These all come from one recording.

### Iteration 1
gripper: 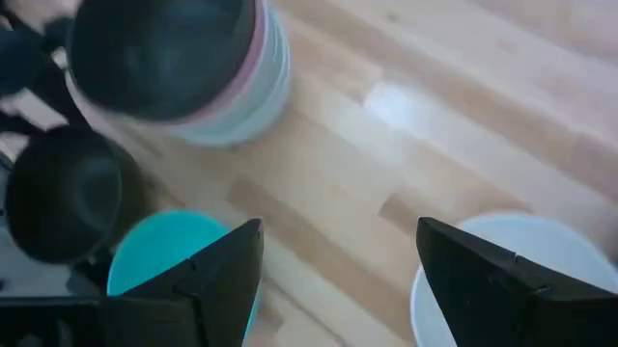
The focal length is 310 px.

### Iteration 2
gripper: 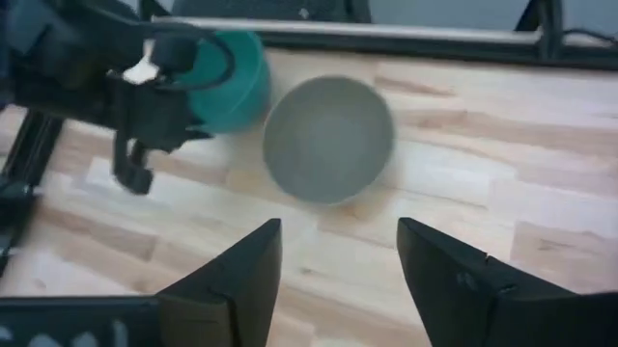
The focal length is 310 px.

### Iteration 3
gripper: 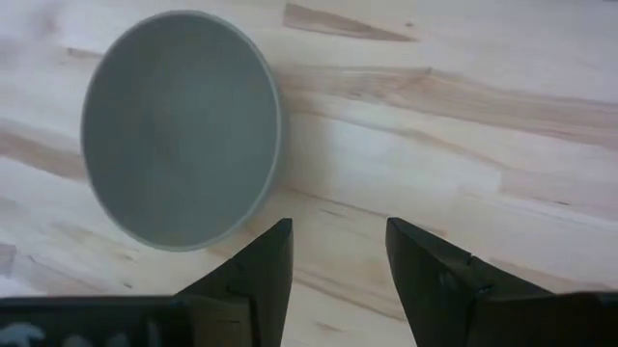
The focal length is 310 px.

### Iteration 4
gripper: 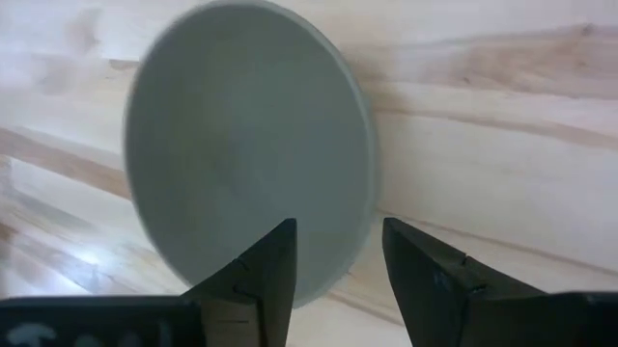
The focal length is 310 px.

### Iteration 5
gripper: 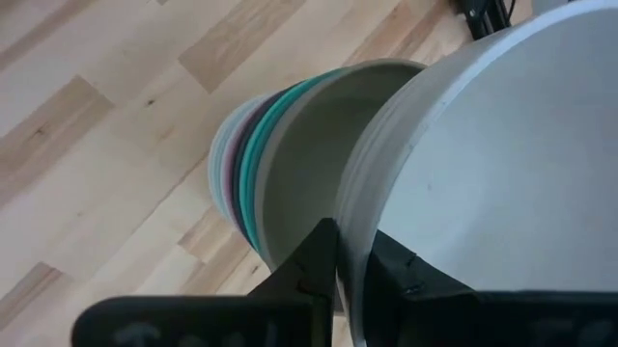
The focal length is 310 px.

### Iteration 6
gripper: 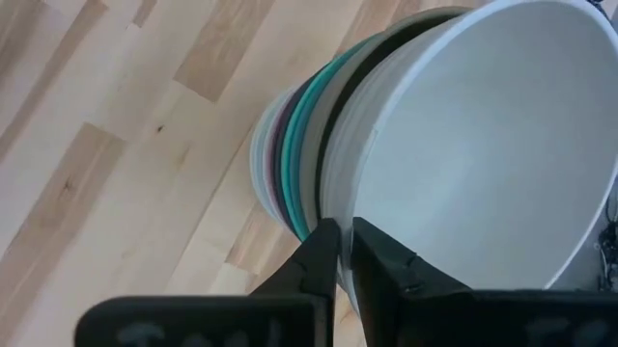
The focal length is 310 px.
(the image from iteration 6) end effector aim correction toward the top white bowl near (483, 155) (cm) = right by 9.1, up by 0.2
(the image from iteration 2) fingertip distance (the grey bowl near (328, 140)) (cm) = 28.5
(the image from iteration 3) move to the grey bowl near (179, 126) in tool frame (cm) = left by 11.2, up by 0.6, forward by 14.4
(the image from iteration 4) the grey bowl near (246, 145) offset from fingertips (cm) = left by 5.1, up by 0.3, forward by 9.9
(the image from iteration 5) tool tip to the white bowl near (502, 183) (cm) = 8.7
